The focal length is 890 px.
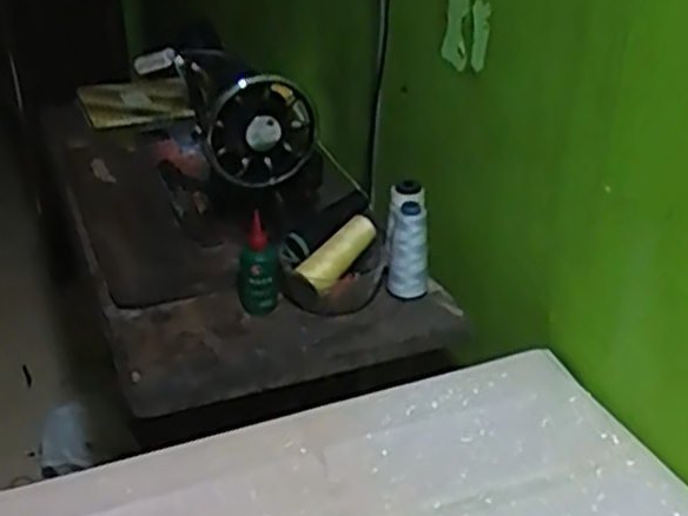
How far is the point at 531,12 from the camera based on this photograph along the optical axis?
915 mm

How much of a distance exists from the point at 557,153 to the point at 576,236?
88 millimetres

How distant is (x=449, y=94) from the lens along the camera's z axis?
112.0 cm

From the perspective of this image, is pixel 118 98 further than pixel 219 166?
Yes

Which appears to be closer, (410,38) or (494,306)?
(494,306)

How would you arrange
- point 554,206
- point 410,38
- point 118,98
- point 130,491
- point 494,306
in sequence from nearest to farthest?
1. point 130,491
2. point 554,206
3. point 494,306
4. point 410,38
5. point 118,98

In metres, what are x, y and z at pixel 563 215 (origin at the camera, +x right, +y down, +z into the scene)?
(0.223, -0.044, 0.916)

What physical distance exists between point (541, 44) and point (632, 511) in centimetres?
45.1

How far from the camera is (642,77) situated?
0.780m

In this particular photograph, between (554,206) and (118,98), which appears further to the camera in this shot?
(118,98)

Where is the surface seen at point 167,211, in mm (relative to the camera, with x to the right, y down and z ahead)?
(-242, -64, 1213)

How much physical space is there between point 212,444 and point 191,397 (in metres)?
0.104

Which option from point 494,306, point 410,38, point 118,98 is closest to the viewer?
point 494,306

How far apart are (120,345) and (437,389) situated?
0.359 metres

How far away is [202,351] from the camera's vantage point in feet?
3.170

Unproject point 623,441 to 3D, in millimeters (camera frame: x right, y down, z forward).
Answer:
(261, 171, 844)

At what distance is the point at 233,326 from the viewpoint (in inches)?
39.67

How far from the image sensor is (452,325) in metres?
1.016

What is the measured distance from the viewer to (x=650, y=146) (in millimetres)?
786

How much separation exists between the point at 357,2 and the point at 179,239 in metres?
0.452

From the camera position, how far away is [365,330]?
101.6 centimetres

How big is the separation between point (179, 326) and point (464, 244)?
36.1 centimetres

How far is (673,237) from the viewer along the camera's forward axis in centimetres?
78.1
